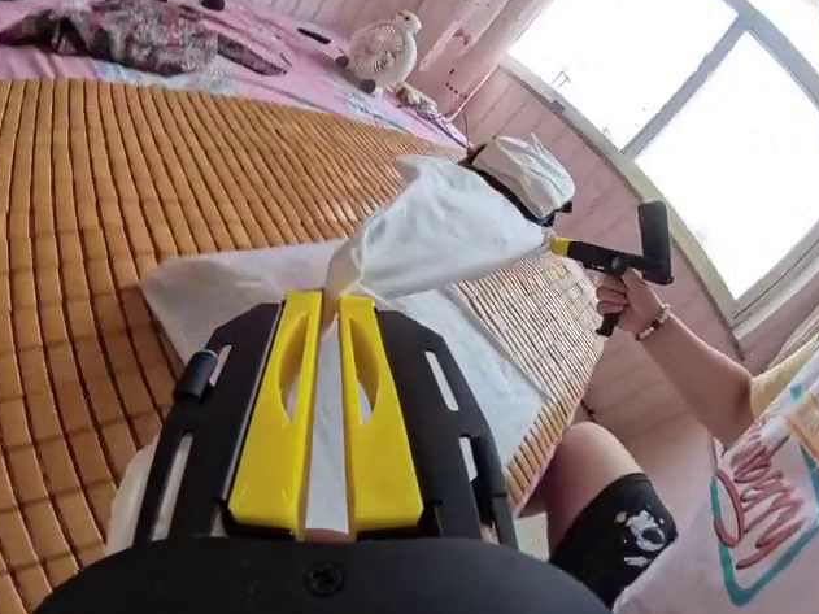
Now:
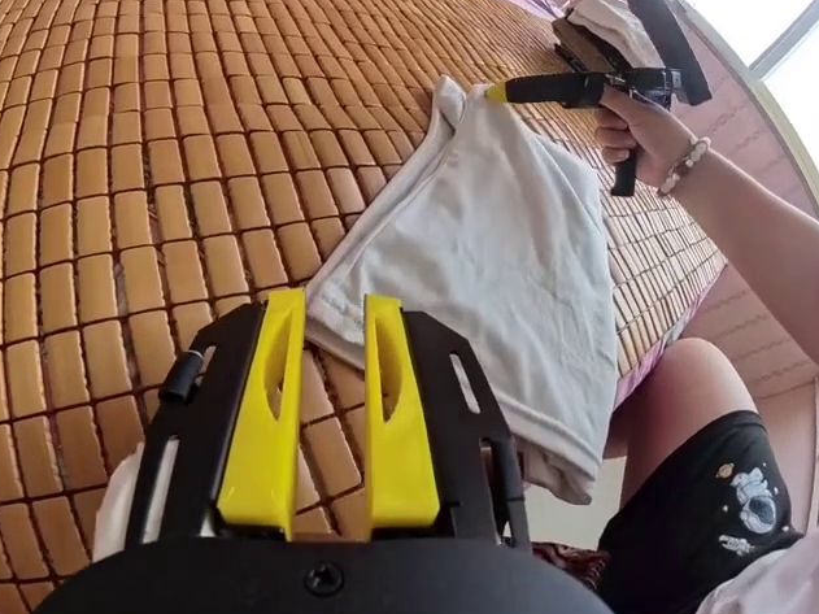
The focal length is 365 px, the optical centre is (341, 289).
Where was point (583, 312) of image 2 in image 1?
[504, 442]
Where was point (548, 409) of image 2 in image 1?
hidden
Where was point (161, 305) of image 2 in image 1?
hidden
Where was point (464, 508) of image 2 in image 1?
on the gripper
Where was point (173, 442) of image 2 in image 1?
on the gripper
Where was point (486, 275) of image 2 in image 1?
hidden
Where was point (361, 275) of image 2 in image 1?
hidden
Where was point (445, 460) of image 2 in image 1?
on the gripper
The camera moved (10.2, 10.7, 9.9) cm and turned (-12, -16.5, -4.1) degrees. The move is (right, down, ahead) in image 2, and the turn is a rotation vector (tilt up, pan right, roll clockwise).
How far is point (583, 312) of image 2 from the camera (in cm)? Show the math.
Match in image 1: (504, 442)
Lens distortion: too large to triangulate
Estimated depth ≈ 26.6 cm
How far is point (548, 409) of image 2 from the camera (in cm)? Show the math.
Match in image 1: hidden, so can't triangulate
Estimated depth ≈ 21.5 cm
